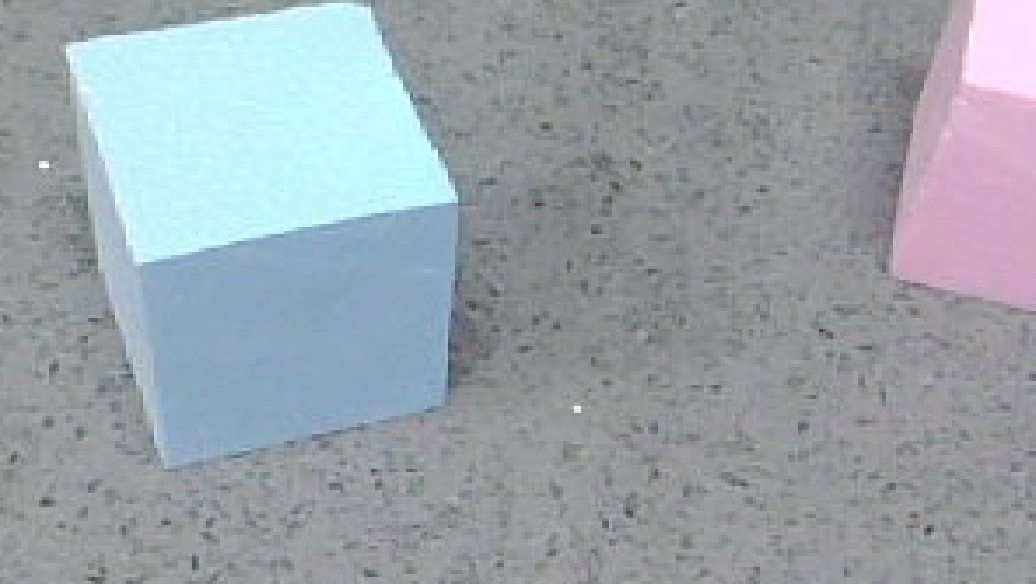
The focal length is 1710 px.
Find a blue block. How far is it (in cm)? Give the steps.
Position in the image: (267, 187)
Endpoints: (236, 18), (319, 433)
Size in pixels = √((319 - 236)² + (433 - 18)²) = 423 px
Actual size ≈ 8.3 cm
Distance from the camera = focal length × actual size / size in pixels = 1710 × 8.3 / 423 = 33.6 cm
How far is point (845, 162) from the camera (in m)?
0.421
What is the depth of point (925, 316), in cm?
39.3
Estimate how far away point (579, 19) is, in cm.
44.2
